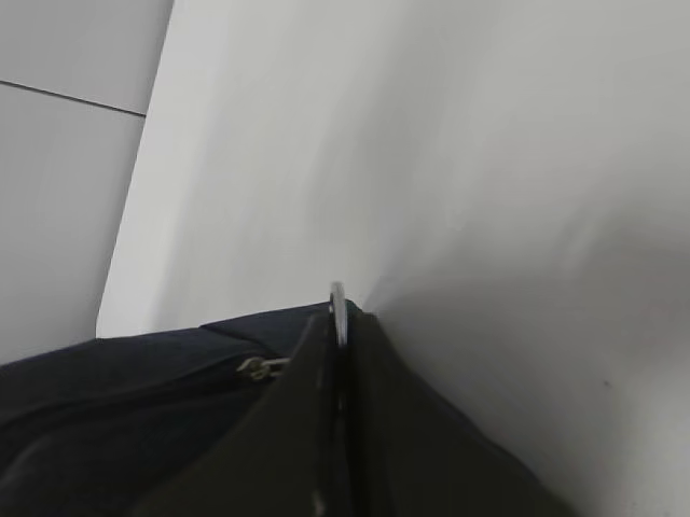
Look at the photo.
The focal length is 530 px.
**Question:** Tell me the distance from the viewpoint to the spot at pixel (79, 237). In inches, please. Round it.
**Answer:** 31 inches.

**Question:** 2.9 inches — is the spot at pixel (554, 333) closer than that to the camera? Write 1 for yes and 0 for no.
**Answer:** 0

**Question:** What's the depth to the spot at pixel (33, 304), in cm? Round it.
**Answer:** Its depth is about 79 centimetres.

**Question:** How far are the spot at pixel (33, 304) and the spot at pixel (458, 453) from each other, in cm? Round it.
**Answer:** Approximately 87 centimetres.

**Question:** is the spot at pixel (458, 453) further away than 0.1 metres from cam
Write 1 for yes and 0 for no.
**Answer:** 0

